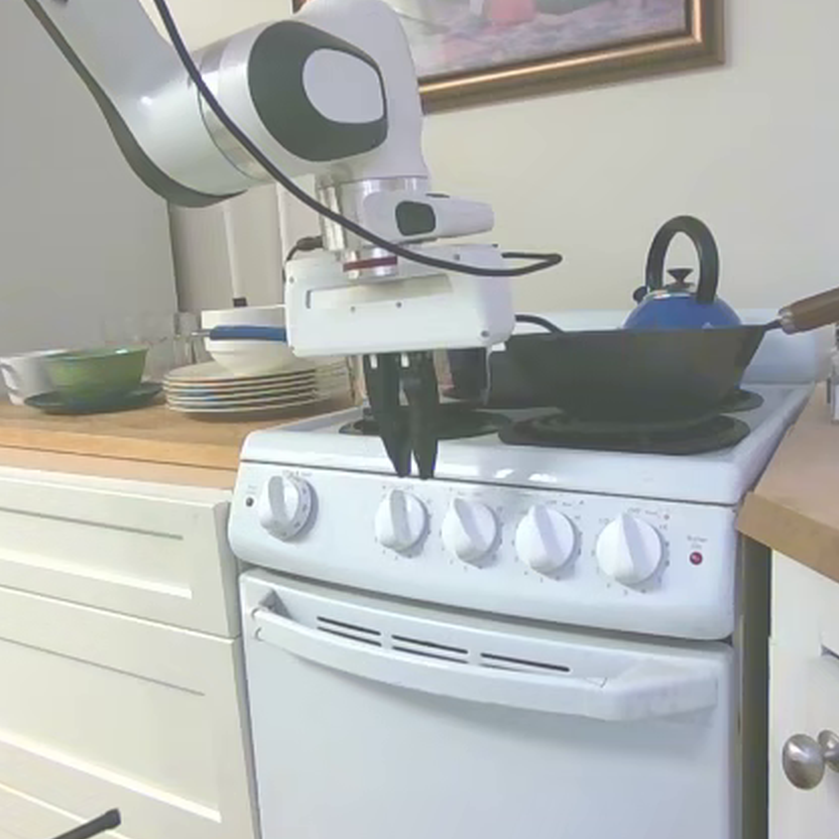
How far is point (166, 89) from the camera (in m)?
0.511
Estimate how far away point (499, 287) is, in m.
0.559
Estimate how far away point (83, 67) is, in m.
0.511
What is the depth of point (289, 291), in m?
0.644
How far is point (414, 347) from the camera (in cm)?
59.6
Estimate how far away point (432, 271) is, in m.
0.569
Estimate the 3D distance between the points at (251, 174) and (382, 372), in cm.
17.6
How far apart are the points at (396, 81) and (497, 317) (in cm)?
18.1
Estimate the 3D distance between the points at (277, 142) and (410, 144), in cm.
12.0
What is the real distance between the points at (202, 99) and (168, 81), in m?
0.040
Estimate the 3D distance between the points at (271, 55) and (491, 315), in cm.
21.0
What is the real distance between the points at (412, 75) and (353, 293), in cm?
16.5
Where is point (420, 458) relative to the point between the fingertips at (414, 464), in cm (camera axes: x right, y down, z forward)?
0.6, -0.6, -1.4
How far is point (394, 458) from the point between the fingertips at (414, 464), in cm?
1.7
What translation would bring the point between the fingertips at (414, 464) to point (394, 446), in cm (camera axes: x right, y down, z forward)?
-1.5, -1.5, -0.7
